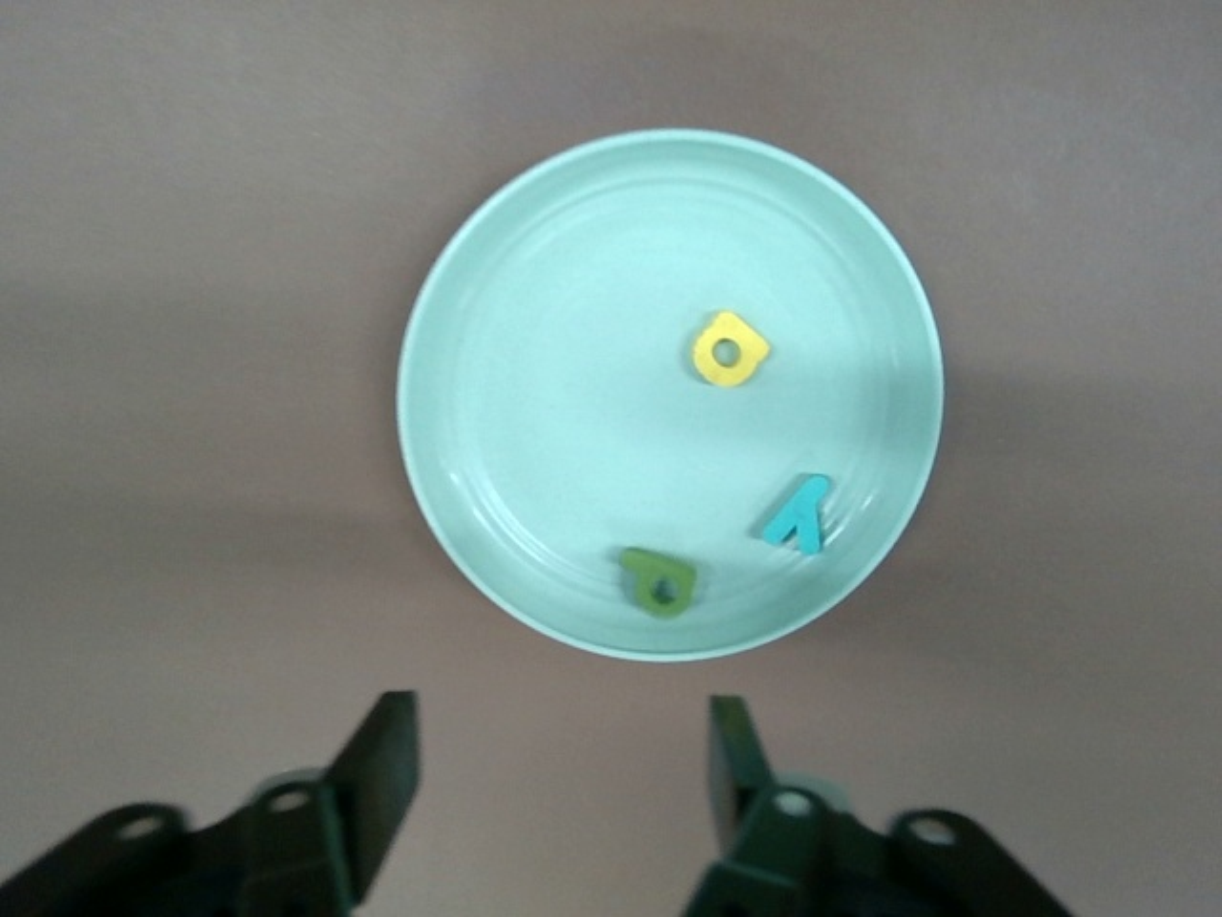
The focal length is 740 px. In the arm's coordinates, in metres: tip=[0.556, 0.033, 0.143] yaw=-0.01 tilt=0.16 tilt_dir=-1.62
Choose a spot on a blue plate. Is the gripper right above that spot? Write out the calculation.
Blue plate: at (566, 438)
Spot straight below the gripper: (587, 511)
Gap right in the image ≈ -0.008 m
Gap up in the image ≈ 0.031 m
Image right, in the arm's axes = (cos(yaw), sin(yaw)) = (cos(-0.01), sin(-0.01)) = (1.000, -0.010)
Image up, in the arm's axes = (-sin(yaw), cos(yaw)) = (0.010, 1.000)
Move = gap right × image right + gap up × image up = -0.008 × (1.000, -0.010) + 0.031 × (0.010, 1.000) = (-0.008, 0.031) m
New position = tip + move = (0.556, 0.033) + (-0.008, 0.031) = (0.548, 0.064) m
Length of the move = √((-0.008)² + 0.031²) = 0.032 m
Lined up (within 0.02 m)? 0.032 ≥ 0.02, so no
